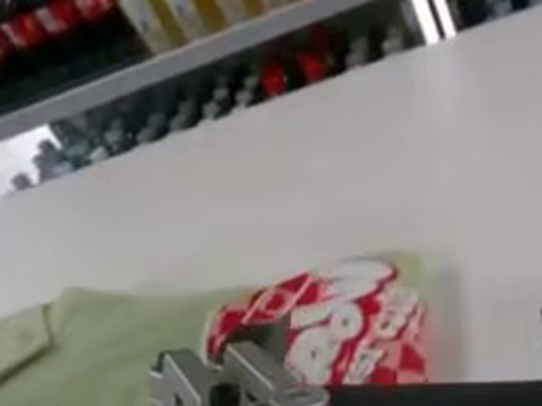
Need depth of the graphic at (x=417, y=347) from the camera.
The graphic at (x=417, y=347) sits about 27.3 cm away.

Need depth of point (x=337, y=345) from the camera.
Point (x=337, y=345) sits about 29.2 cm away.

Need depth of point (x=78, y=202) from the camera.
Point (x=78, y=202) sits about 58.8 cm away.

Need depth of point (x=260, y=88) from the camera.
Point (x=260, y=88) sits about 125.0 cm away.

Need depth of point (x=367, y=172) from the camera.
Point (x=367, y=172) sits about 41.1 cm away.

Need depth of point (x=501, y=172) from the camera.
Point (x=501, y=172) sits about 34.5 cm away.

